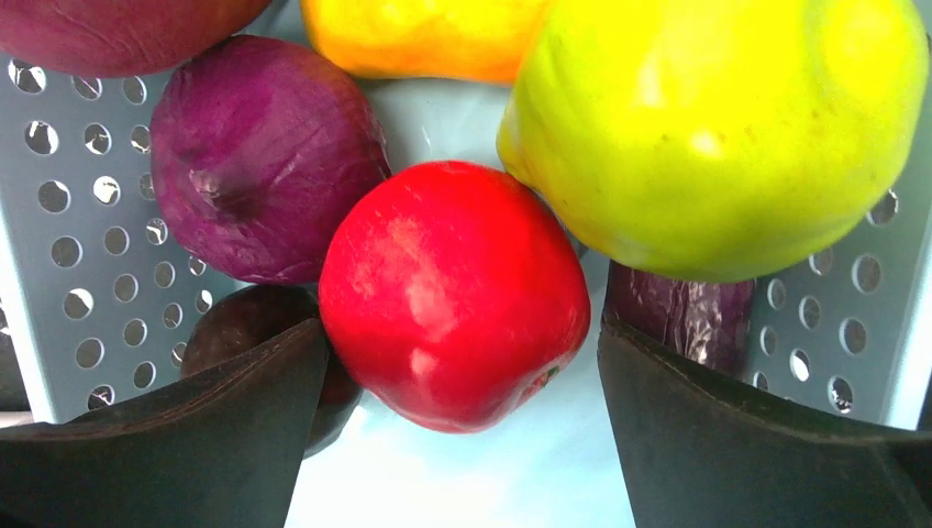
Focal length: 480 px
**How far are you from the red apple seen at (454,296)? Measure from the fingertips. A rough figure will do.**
4 centimeters, roughly.

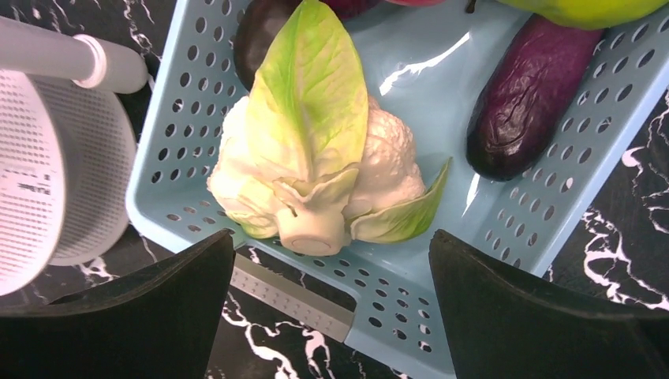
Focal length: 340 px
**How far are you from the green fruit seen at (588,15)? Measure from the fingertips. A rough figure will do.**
15 centimeters, roughly.

